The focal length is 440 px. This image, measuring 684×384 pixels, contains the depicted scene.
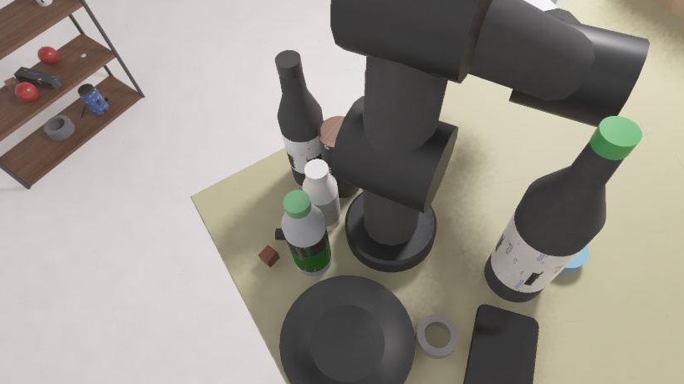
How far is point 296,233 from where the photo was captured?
19.90 inches

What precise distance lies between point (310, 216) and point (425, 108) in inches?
7.34

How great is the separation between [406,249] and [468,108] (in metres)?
0.304

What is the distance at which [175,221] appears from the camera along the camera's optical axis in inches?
69.48

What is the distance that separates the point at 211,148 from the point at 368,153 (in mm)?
1642

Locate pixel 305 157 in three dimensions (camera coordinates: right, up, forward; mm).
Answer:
(-51, 49, 615)

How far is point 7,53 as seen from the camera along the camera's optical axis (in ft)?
5.200

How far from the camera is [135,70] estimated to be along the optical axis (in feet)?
7.395

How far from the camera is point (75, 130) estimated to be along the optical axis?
2.038m

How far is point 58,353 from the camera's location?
4.969 feet

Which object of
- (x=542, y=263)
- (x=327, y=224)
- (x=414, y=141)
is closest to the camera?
(x=414, y=141)

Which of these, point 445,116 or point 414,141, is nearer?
point 414,141

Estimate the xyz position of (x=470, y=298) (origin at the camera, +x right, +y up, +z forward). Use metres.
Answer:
(0.169, -0.140, 0.578)

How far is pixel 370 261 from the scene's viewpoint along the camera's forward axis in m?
0.584

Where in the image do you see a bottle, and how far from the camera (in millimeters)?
[323,191], 560 millimeters

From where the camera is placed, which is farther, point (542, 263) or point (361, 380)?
point (361, 380)

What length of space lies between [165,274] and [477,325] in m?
1.385

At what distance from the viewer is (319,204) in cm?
57.5
